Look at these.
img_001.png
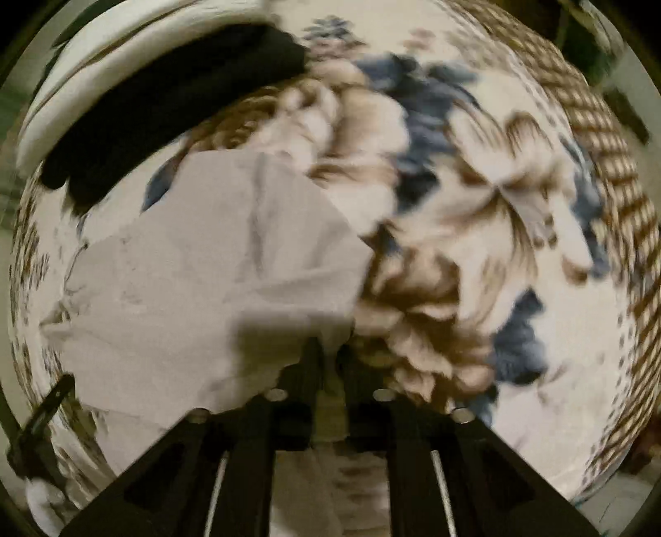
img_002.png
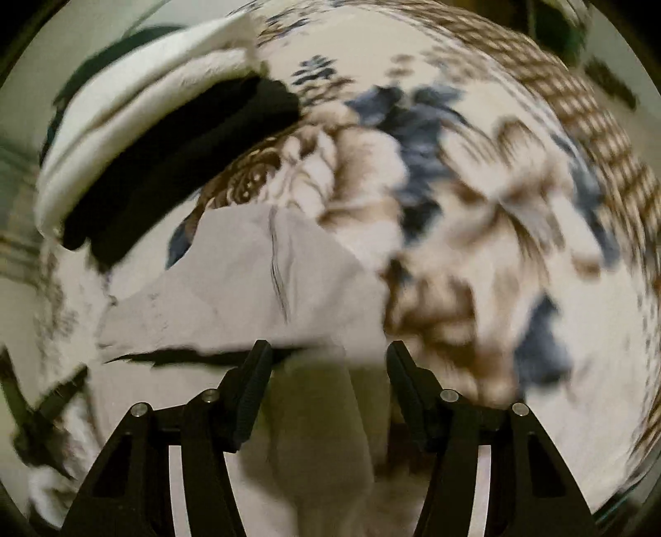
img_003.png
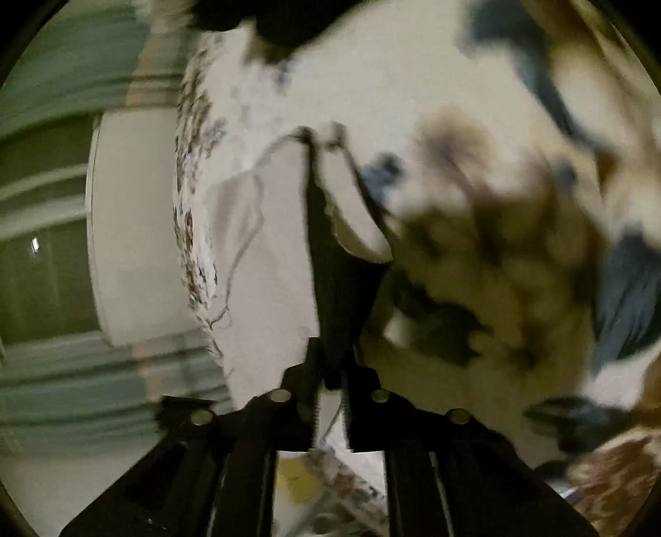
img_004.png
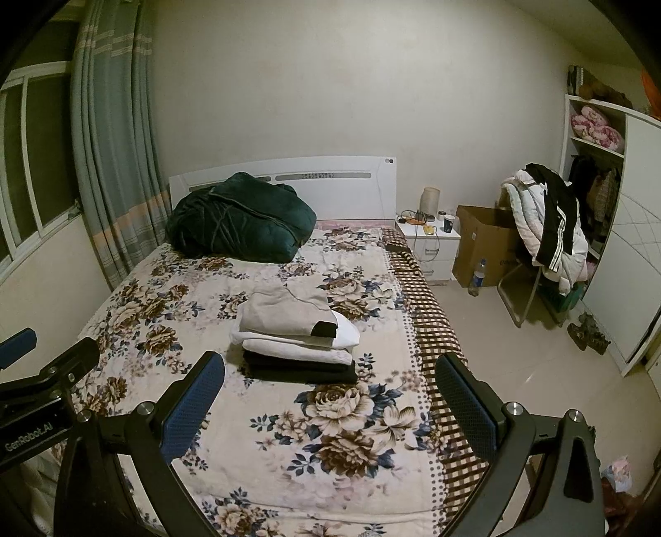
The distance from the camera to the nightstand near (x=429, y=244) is 161.9 centimeters.
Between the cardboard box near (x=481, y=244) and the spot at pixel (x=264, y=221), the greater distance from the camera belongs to the cardboard box near (x=481, y=244).
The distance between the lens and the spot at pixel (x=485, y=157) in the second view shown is 15.2 centimeters.
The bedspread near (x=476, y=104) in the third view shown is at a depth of 6.8 centimeters.
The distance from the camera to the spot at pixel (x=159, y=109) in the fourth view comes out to 134.8 centimeters.
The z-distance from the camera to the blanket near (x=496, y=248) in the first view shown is 14.1 centimeters.
